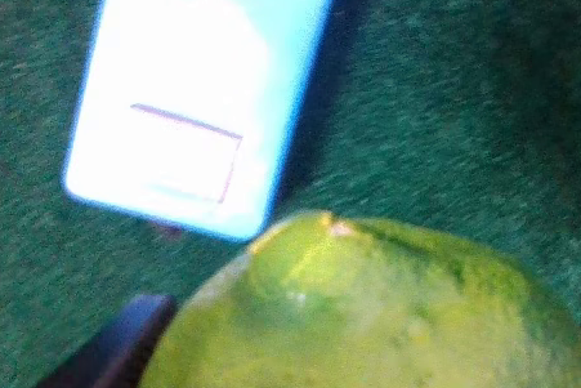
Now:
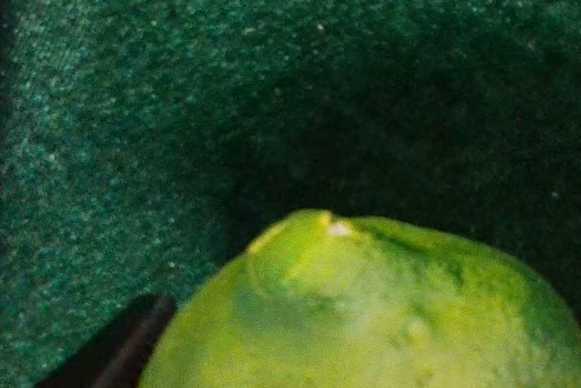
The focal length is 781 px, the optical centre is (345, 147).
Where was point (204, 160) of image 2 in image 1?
[479, 32]
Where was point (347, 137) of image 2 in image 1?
[569, 24]
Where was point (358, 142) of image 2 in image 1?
[576, 28]
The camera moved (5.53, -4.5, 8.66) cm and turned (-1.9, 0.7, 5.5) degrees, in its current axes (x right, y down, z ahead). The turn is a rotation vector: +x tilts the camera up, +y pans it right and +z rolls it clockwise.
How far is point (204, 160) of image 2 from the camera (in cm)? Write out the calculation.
In image 1: (479, 32)
Lens distortion: small
Corrected for the turn = (479, 32) rotated by (1.9, -0.7, -5.5) degrees = (457, -6)
Shift in x = 457 − 204 = 253 px
Pixels from centre = 457 − 345 = 112 px
Depth = (focal length × move right − pixels from centre × move ahead) ÷ shift = (781 × 5.53 − 112 × 8.66) ÷ 253 = (4318.93 − 969.92) ÷ 253 = 3349.01 ÷ 253 = 13.2 cm
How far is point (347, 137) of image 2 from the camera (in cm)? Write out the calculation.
In image 1: (569, 24)
Lens distortion: small
Corrected for the turn = (569, 24) rotated by (1.9, -0.7, -5.5) degrees = (546, -23)
Shift in x = 546 − 347 = 199 px
Pixels from centre = 546 − 345 = 201 px
Depth = (focal length × move right − pixels from centre × move ahead) ÷ shift = (781 × 5.53 − 201 × 8.66) ÷ 199 = (4318.93 − 1740.66) ÷ 199 = 2578.27 ÷ 199 = 13.0 cm
